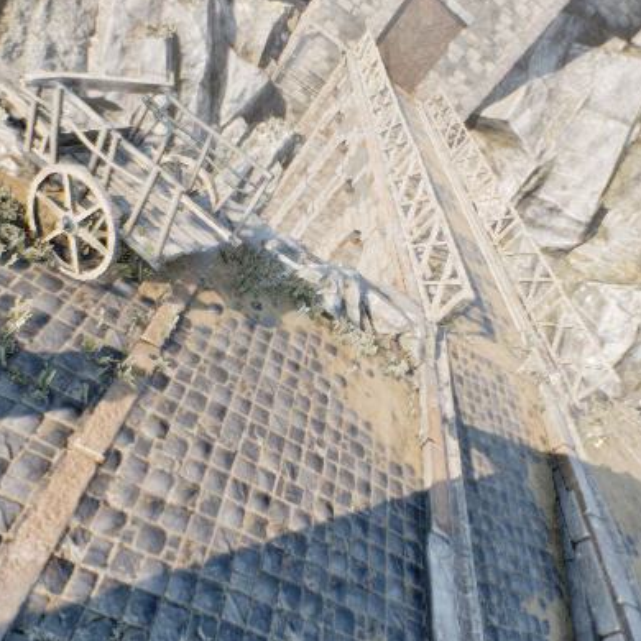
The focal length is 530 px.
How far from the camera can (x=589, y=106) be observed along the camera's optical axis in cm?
2497

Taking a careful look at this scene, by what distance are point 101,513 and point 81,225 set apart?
9.18ft

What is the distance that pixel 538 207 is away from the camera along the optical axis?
2613 cm

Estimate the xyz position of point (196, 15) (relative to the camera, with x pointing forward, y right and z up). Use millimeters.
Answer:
(20943, -4989, 12458)

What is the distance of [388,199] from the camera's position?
42.5 ft

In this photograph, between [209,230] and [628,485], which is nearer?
[209,230]

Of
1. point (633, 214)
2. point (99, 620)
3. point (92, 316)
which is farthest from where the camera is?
point (633, 214)

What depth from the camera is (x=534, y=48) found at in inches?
974

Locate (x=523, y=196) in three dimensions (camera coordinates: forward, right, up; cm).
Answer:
(2598, 1055, 645)

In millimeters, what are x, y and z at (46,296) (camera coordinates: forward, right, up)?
(5604, -2761, 270)

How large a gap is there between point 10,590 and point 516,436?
836 cm

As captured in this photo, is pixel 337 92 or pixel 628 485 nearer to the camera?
pixel 628 485

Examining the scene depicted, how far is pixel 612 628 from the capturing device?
7.66m

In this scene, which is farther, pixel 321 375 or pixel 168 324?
pixel 321 375

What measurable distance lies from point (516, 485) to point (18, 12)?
22.8 metres

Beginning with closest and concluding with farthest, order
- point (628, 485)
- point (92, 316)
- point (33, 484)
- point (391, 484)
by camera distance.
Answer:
point (33, 484) < point (92, 316) < point (391, 484) < point (628, 485)

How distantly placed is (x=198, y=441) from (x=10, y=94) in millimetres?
4713

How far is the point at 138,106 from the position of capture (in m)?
21.7

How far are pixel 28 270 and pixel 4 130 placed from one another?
68.1 inches

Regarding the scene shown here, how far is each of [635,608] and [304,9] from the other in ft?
84.0

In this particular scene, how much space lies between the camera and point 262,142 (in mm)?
23981

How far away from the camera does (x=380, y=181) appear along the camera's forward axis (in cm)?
1385

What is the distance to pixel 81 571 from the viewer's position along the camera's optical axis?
4264mm
